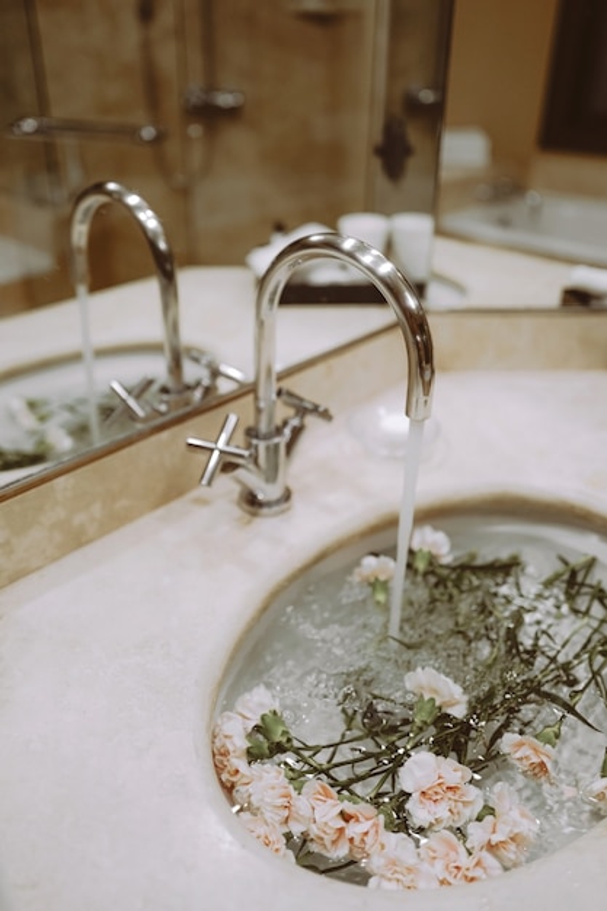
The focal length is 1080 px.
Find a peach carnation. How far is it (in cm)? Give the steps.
Location: (504, 828)
Endpoints: (500, 862), (507, 785)
Apparent size = sqrt((507 - 500)^2 + (862 - 785)^2) = 77 px
True size ≈ 5.1 cm
Depth = focal length * true size / apparent size = 1080 * 5.1 / 77 = 71.5 cm
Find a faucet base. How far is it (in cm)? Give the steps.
Location: (264, 504)
Endpoints: (239, 502), (290, 504)
Apparent size = sqrt((290 - 239)^2 + (504 - 502)^2) = 51 px
True size ≈ 4.7 cm
Depth = focal length * true size / apparent size = 1080 * 4.7 / 51 = 99.5 cm
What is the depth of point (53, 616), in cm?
85.5
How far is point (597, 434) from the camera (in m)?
1.139
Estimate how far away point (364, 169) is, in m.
1.393
